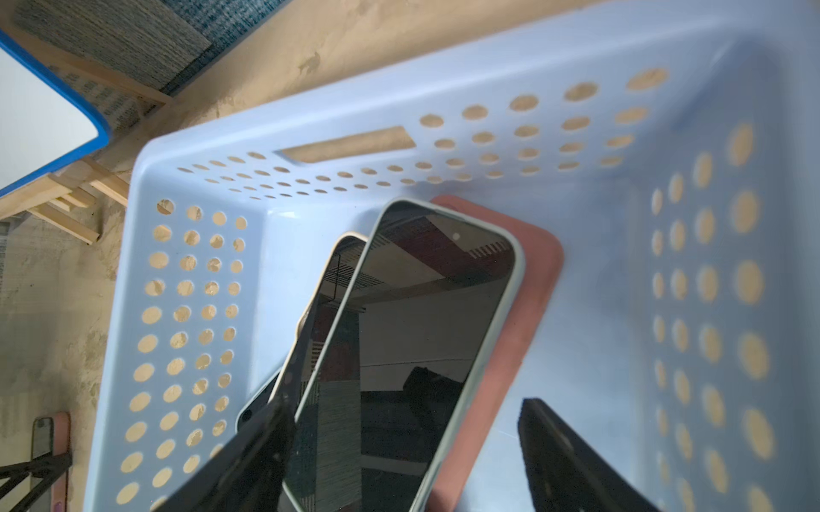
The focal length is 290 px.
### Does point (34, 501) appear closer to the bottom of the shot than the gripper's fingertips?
yes

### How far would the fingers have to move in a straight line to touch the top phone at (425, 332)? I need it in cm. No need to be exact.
4 centimeters

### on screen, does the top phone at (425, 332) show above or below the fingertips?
above

